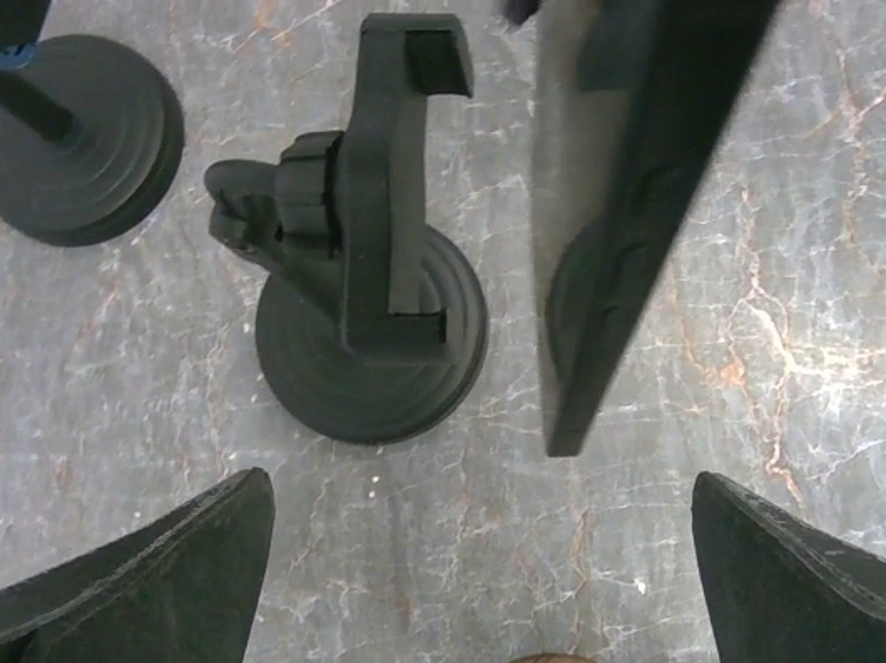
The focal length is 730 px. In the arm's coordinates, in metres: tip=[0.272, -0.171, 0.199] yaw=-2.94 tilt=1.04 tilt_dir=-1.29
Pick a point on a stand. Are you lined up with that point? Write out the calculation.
Stand: pixel (371, 309)
Where the gripper would land if lowered straight down: (546, 505)
Error right in the picture ≈ -0.023 m
Error up in the picture ≈ 0.038 m
Picture right, in the arm's axes = (cos(yaw), sin(yaw)) = (cos(-2.94), sin(-2.94)) = (-0.980, -0.200)
Picture up, in the arm's axes = (-sin(yaw), cos(yaw)) = (0.200, -0.980)
Move = error right * picture right + error up * picture up = -0.023 * (-0.980, -0.200) + 0.038 * (0.200, -0.980) = (0.030, -0.033) m
Goal = tip + move = (0.272, -0.171) + (0.030, -0.033) = (0.302, -0.204) m
Distance to move = sqrt(0.030^2 + (-0.033)^2) = 0.045 m
Lined up (within 0.02 m)? 0.045 >= 0.02, so no
